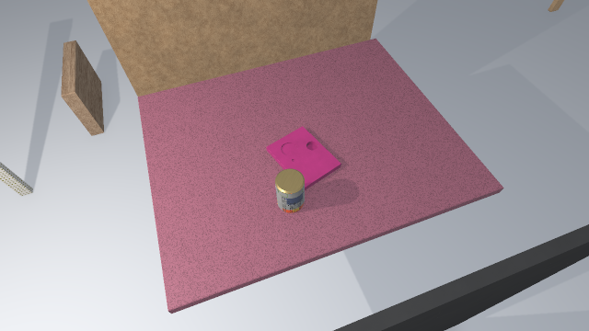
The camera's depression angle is 55 deg.
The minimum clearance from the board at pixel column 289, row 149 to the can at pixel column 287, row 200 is 0.010 m.
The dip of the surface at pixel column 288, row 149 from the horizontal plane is 1 deg.
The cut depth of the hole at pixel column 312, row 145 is 0.014 m.
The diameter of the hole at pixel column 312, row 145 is 0.034 m.
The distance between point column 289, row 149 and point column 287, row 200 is 0.217 m.
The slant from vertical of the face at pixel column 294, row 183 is 90 deg.
